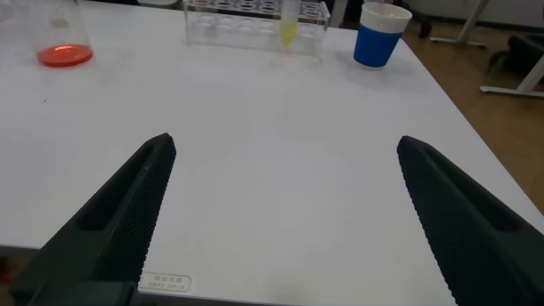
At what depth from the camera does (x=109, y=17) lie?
1.843 feet

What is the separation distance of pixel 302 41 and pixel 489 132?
173.0cm

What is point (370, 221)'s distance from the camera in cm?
27.0

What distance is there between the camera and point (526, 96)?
2122 millimetres

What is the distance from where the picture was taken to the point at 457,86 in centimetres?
211.3

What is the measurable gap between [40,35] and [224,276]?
401mm

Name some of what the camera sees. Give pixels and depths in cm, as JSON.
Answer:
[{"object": "table", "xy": [277, 126], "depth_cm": 36.2}]

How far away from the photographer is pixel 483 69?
7.827 feet

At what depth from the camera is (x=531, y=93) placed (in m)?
2.08

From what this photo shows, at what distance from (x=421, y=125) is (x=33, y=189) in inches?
17.73

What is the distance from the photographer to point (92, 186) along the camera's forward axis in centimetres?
26.4

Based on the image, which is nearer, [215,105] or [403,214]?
[403,214]

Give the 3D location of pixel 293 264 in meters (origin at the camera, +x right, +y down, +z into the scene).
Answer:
(0.017, 0.090, 0.230)

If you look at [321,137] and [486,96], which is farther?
[486,96]

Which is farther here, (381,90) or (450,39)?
(450,39)

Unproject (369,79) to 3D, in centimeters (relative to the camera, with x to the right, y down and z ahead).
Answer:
(16.1, -12.1, 48.0)

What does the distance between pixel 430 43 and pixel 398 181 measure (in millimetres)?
2922

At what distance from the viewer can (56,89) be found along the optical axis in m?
0.37
